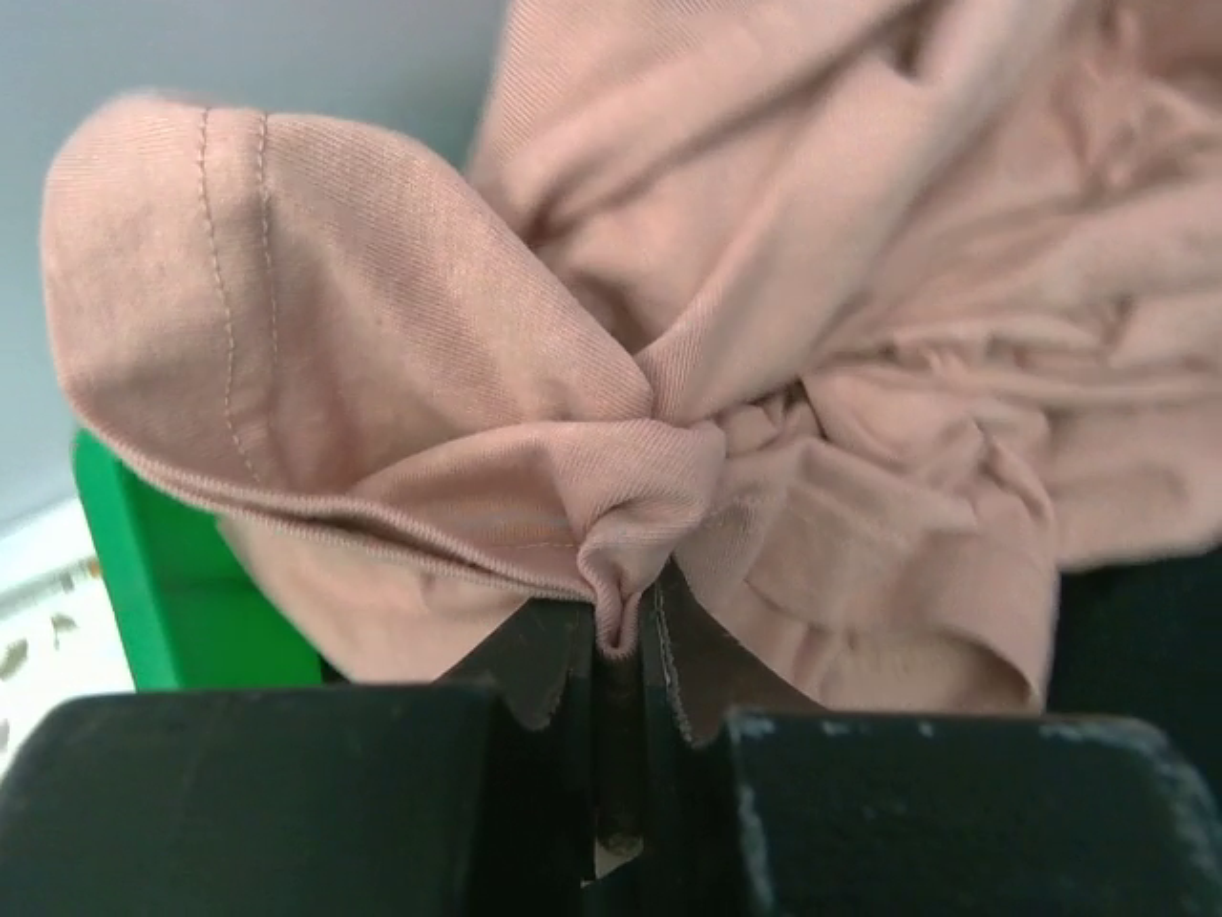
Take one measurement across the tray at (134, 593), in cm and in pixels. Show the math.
True span: about 2.9 cm
Edges: (117, 620), (223, 539)
Span in the image = sqrt((223 - 117)^2 + (620 - 539)^2) = 133 px
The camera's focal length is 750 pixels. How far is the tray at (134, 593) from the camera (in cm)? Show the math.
Distance = focal length * true span / span in the image = 750 * 2.9 / 133 = 16.4 cm
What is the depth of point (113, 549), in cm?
16.2
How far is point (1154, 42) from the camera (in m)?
0.150
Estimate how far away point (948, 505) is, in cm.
14.8
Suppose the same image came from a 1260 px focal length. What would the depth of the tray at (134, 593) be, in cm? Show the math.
Distance = focal length * true span / span in the image = 1260 * 2.9 / 133 = 27.5 cm
